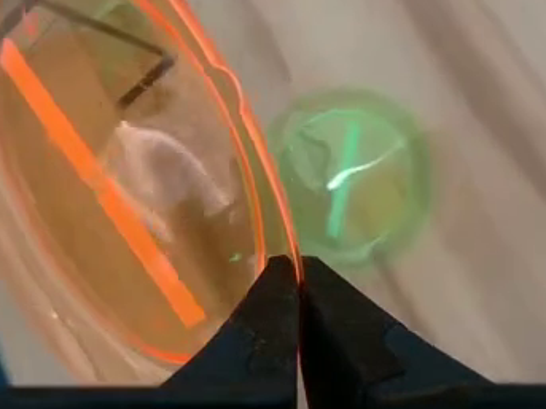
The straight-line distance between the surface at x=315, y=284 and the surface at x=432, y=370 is 1.3 inches.
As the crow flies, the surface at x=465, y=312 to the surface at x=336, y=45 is 9.6 inches.
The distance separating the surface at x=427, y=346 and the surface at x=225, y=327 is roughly 1.1 inches.
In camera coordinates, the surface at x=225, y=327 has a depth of 2.9 inches.
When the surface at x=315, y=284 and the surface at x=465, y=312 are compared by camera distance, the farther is the surface at x=465, y=312.
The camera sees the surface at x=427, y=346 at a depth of 2.7 inches.
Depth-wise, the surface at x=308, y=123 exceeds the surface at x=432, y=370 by 15.6 inches.
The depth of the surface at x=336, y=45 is 17.7 inches.
